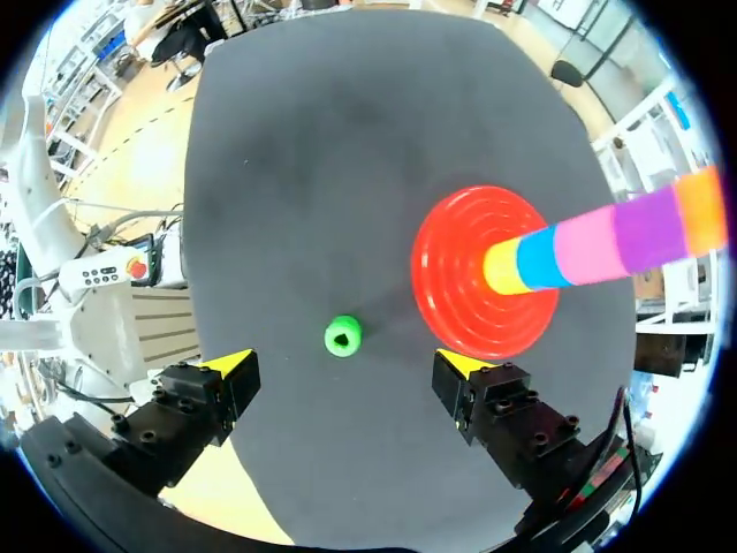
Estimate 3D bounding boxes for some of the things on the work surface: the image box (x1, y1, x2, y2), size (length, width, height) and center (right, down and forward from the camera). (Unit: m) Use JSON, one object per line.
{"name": "green ring", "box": [325, 315, 362, 357], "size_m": [0.027, 0.023, 0.054], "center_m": [-0.017, 0.043, 0.186]}

